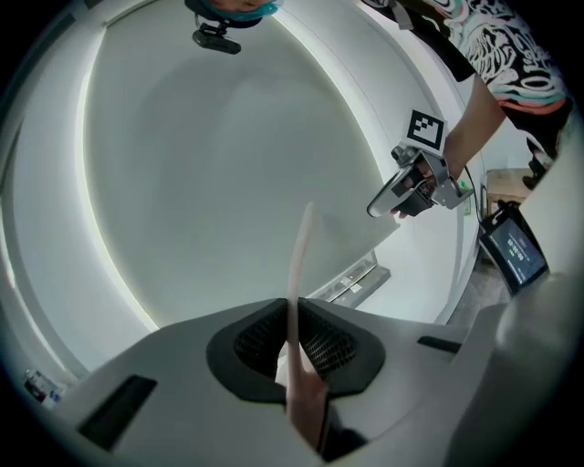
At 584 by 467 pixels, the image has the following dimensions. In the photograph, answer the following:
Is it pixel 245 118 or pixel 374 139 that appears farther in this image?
pixel 374 139

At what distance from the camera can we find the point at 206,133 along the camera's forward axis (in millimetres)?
225

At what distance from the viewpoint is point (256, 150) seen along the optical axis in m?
0.26

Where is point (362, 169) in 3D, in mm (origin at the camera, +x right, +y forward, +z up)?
(202, 354, 185)

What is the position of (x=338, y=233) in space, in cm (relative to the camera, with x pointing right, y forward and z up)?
(12.5, 36.3, -0.3)

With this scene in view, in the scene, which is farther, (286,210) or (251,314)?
(286,210)

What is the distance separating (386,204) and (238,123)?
33.3 centimetres

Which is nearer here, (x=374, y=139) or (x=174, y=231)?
(x=174, y=231)

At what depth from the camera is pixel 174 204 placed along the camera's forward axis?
231mm

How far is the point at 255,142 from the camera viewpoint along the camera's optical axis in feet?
0.85

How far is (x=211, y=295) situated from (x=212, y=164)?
295 millimetres

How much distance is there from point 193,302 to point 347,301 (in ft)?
1.93

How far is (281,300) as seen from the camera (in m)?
0.10

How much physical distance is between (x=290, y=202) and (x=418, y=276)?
587mm

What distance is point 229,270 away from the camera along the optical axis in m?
0.29

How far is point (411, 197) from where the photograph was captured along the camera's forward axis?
0.18m

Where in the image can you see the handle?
(298, 265)

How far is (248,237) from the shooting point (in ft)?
0.95
